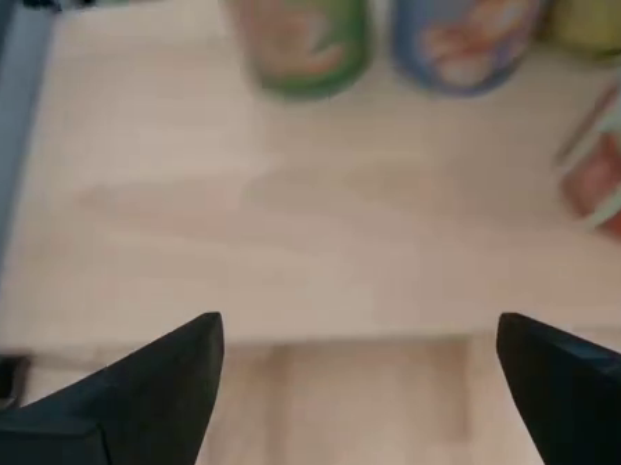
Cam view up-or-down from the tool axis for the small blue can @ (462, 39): up
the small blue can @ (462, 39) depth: 17.8 cm
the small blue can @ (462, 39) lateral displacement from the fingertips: right: 4.4 cm
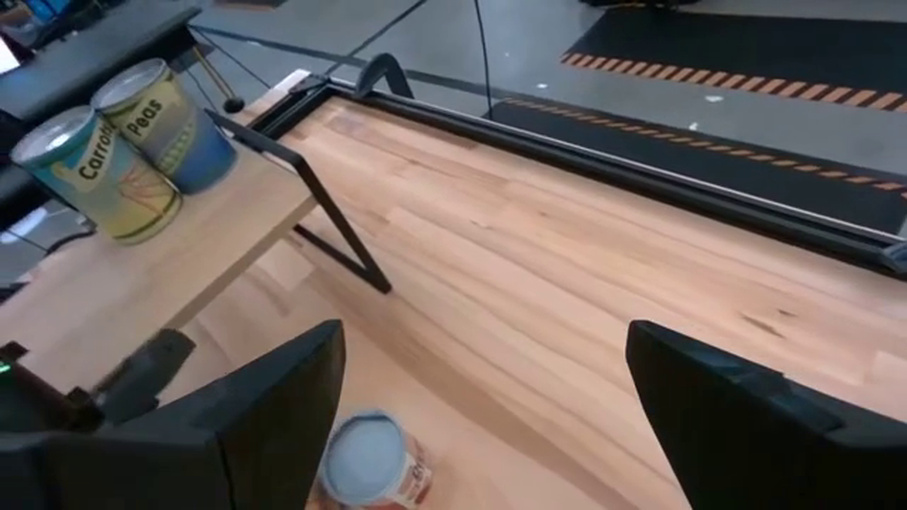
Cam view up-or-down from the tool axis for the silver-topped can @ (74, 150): up
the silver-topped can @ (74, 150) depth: 34.3 cm
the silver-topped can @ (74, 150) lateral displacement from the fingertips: left: 29.3 cm
